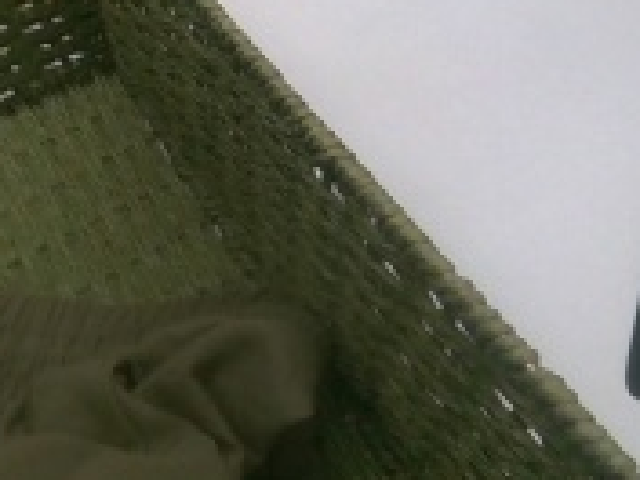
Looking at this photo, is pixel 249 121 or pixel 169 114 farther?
pixel 169 114

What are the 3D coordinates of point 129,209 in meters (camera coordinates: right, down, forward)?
(-0.081, -0.013, 0.328)

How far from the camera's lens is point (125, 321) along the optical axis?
0.975 ft

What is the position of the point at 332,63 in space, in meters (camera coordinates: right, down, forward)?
(0.005, -0.086, 0.387)

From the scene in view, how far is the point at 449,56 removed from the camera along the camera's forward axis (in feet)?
1.284

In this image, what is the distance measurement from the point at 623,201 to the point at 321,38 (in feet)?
0.517

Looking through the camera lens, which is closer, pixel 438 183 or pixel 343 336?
pixel 343 336

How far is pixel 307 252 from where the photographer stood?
0.809 feet

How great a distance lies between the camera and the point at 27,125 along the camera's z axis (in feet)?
1.153

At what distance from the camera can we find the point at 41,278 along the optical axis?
1.009 feet

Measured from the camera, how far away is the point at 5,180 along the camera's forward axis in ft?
1.094

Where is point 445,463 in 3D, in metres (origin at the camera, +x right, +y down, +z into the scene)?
(0.034, 0.062, 0.231)

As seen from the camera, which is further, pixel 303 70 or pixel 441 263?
pixel 303 70

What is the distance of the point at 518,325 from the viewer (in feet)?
1.023

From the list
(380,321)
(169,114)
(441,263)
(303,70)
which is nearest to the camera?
(441,263)

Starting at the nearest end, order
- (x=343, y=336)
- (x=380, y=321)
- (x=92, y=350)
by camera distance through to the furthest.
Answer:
(x=380, y=321)
(x=343, y=336)
(x=92, y=350)

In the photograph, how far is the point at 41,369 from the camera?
282 mm

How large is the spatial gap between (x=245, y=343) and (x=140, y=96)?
16.5 centimetres

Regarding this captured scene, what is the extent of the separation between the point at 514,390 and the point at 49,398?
0.397 ft

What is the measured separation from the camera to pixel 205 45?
24.6cm

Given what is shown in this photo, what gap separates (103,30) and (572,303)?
232 millimetres

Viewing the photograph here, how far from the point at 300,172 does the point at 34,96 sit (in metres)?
0.192
